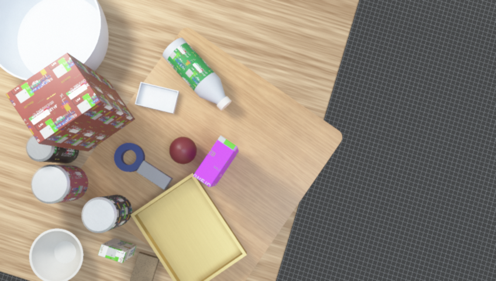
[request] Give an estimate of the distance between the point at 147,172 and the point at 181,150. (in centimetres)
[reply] 9.3cm
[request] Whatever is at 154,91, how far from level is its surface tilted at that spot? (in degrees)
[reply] 1°
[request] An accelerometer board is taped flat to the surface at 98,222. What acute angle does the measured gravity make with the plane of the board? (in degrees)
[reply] 90°
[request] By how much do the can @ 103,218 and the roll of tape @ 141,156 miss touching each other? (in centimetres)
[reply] 5.1cm
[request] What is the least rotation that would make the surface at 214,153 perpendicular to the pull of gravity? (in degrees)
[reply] 0°
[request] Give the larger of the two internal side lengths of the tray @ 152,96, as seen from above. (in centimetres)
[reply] 8.0cm
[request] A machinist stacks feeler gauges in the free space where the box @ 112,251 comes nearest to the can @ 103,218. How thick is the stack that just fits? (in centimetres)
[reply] 2.4cm
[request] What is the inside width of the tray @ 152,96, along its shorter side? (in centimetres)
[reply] 4.6cm
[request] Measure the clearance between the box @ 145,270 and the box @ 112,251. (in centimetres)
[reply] 1.0cm
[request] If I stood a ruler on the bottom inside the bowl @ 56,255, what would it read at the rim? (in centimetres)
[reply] 4.5cm
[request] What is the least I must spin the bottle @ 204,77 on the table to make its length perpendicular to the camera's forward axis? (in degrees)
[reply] 48°
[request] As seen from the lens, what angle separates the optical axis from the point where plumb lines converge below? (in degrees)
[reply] 4°
